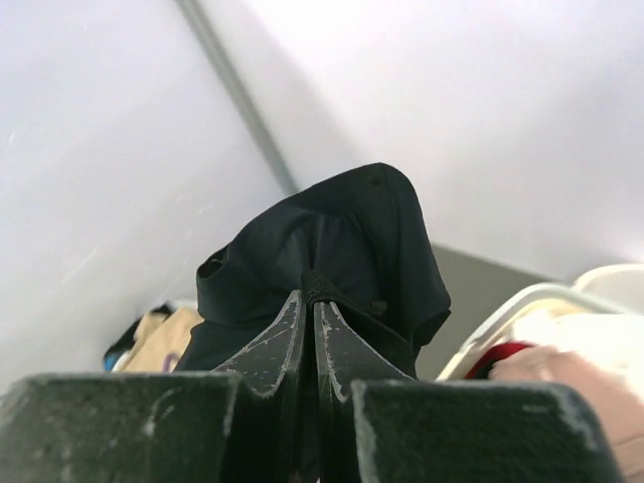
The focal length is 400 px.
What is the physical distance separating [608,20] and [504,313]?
0.31m

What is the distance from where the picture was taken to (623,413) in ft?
1.17

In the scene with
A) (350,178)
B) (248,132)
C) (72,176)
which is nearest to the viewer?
(350,178)

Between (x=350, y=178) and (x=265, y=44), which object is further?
(x=265, y=44)

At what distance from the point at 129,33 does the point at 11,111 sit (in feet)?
0.74

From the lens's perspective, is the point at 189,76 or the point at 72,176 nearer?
the point at 72,176

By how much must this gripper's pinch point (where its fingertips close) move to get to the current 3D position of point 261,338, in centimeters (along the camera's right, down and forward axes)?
(-1.1, 0.3, -5.3)

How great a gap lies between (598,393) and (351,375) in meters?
0.41

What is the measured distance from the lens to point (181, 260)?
2.844ft

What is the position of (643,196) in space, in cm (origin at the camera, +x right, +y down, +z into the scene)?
(39.0, -5.8, 47.2)

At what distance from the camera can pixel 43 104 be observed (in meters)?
0.61

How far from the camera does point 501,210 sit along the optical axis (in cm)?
63.4

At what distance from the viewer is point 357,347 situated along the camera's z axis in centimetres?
9.0

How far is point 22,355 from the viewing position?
694 mm

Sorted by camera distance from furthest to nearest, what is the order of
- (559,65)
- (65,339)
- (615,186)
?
(65,339)
(615,186)
(559,65)

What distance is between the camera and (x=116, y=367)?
74.3 cm

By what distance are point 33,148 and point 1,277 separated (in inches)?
8.58

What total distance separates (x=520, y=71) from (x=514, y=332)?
306mm

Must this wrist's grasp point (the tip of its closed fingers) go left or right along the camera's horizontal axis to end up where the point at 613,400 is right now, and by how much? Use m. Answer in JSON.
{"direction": "right", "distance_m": 0.275}

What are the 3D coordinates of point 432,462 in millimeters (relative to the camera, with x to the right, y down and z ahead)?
(8, 16, 29)

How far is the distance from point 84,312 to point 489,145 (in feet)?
2.52

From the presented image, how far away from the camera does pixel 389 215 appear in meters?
0.18

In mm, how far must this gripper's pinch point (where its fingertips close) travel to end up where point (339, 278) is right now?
19

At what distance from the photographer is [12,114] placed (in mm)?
586

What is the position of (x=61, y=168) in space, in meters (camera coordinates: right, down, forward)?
(-0.435, -0.128, 0.652)

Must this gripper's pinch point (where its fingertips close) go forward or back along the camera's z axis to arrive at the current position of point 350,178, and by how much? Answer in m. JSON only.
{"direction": "forward", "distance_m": 0.037}

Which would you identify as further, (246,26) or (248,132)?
(248,132)
